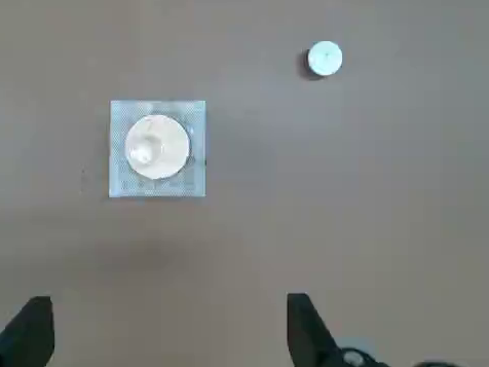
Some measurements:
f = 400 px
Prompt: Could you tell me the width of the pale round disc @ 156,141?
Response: About 0.082 metres

